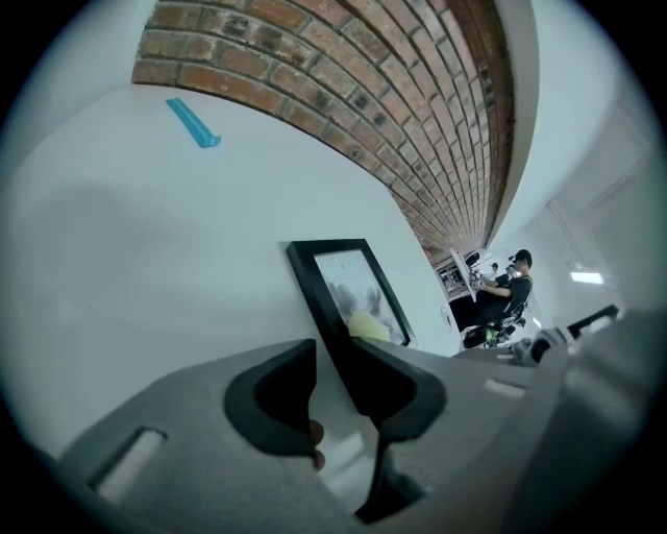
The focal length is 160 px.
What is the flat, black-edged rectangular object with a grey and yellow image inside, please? A framed picture
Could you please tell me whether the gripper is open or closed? The gripper is open, with a gap between its two black fingertips.
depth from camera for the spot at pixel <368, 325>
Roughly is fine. about 120 mm
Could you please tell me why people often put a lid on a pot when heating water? A lid keeps the heat in, so the water boils faster and uses less energy.
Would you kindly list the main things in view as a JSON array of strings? ["gripper", "brick wall", "white surface", "picture in a black frame", "blue strip-like object", "seated person in dark clothes and a cap", "ceiling light"]
